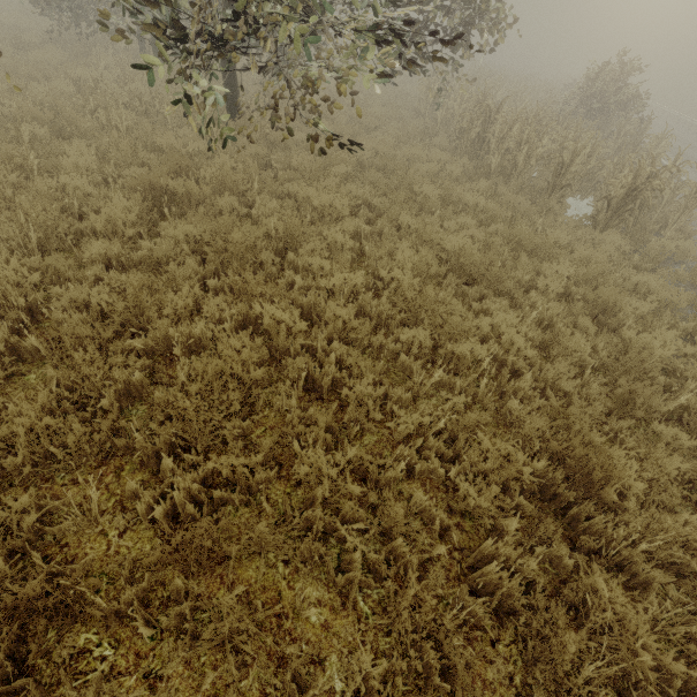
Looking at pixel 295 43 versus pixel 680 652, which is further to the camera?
pixel 295 43

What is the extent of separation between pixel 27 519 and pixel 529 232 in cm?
798

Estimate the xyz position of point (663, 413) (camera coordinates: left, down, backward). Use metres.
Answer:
(-4.17, 0.86, -4.85)

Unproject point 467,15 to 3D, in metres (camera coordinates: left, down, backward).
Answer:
(-2.79, -7.83, -8.71)

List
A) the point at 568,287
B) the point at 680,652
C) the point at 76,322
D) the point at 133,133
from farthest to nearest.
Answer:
the point at 133,133 → the point at 568,287 → the point at 76,322 → the point at 680,652

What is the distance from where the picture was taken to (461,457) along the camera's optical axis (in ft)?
11.8

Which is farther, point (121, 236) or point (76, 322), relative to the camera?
point (121, 236)

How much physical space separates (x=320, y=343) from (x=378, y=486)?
1.76 m

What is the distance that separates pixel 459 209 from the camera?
27.3 feet

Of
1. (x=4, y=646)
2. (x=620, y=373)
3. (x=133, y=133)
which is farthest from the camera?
(x=133, y=133)

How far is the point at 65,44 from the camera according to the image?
1415 cm

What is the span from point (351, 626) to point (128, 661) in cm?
144

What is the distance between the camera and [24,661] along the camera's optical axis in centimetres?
224

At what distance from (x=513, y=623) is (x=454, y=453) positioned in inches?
54.6

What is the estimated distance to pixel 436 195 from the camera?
807 cm

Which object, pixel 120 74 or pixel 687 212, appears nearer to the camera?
pixel 687 212

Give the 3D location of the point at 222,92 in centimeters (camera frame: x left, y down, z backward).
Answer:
(418, -850, -1236)

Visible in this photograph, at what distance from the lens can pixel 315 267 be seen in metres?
5.35

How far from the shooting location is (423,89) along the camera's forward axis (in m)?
14.8

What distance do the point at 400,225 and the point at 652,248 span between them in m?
5.49

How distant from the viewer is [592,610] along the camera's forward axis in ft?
8.57

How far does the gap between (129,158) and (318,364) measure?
6.24 m

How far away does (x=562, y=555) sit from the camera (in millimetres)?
3057
